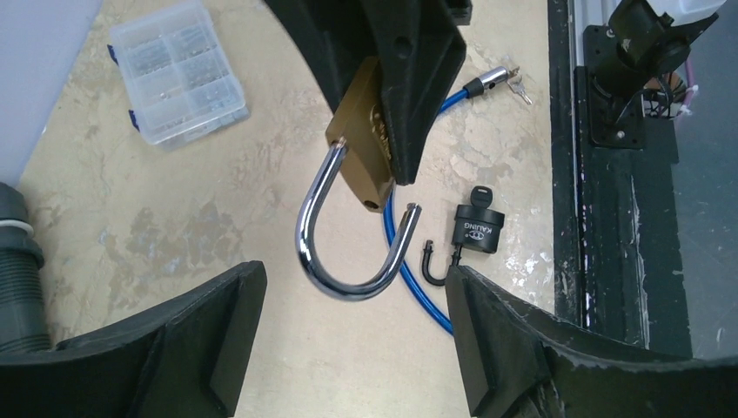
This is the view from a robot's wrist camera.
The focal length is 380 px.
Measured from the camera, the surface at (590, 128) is 49.9 cm away.
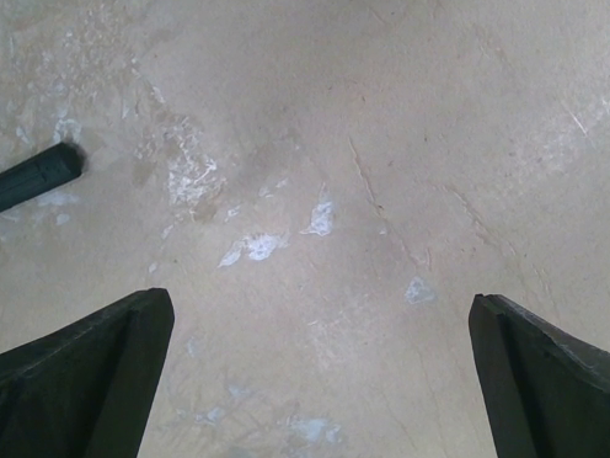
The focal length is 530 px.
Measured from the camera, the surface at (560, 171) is 27.5 cm away.
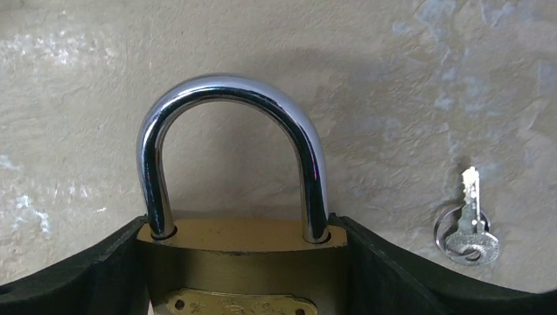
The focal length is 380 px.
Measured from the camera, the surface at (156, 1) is 12.7 cm away.
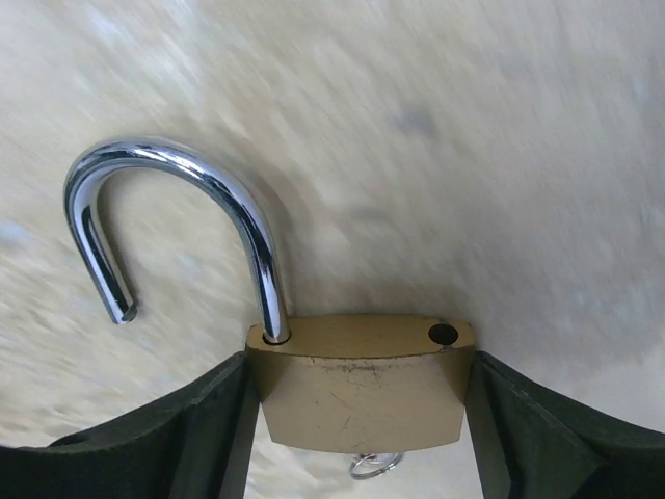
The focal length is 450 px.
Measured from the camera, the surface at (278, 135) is 11.2 cm away.
